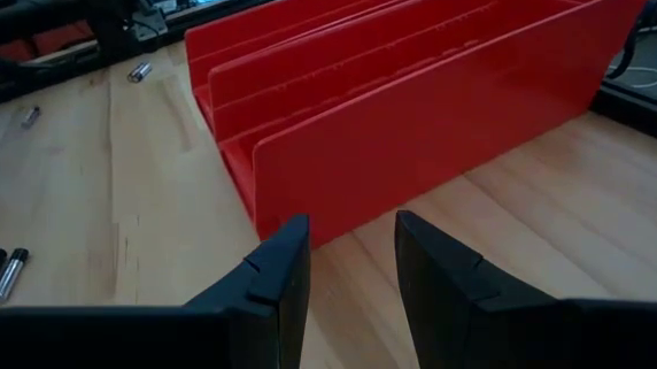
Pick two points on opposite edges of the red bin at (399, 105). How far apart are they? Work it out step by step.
Physical size ≈ 29.6 cm
Edges: (219, 149), (643, 7)
Size in the image = sqrt((643 - 219)^2 + (149 - 7)^2) = 447 px
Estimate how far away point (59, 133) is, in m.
0.448
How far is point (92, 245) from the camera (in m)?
0.289
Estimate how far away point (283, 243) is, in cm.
8.3
